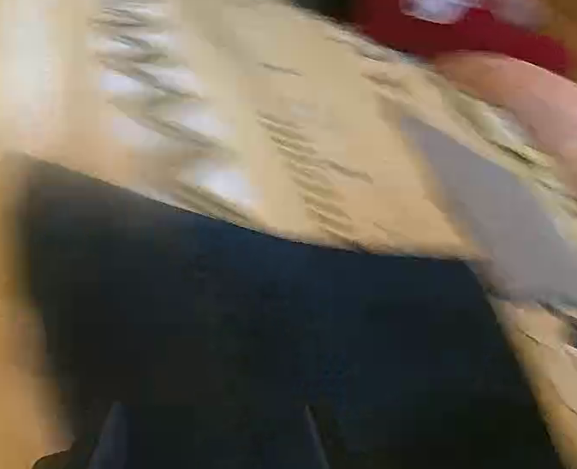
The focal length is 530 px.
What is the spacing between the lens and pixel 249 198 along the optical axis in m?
0.38

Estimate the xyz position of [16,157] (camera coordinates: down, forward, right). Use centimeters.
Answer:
(-4.5, 26.1, -14.8)

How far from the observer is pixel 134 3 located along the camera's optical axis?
54.8cm

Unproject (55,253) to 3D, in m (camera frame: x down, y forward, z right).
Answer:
(0.008, 0.227, -0.107)

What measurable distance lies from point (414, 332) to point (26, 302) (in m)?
0.22

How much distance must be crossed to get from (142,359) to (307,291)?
0.11m

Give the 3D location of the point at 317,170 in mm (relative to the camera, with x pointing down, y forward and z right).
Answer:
(-58, 482, 27)

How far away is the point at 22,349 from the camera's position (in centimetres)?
18.2

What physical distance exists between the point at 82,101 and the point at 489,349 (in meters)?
0.33

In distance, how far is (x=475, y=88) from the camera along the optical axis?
1100 millimetres

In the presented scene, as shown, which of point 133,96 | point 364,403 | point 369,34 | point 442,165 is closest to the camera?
point 364,403

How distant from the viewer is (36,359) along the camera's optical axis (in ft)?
0.60

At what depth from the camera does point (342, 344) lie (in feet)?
0.90

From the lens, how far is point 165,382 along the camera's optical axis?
19.9 cm

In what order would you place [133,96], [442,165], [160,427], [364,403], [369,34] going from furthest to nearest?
[369,34] → [442,165] → [133,96] → [364,403] → [160,427]

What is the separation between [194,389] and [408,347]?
0.15 meters

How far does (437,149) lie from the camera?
728 mm

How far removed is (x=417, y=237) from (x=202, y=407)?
0.36m

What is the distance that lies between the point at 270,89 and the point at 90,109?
0.27 meters

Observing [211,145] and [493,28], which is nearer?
[211,145]

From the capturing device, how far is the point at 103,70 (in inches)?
15.39

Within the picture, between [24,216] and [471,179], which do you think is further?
[471,179]

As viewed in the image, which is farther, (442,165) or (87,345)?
(442,165)
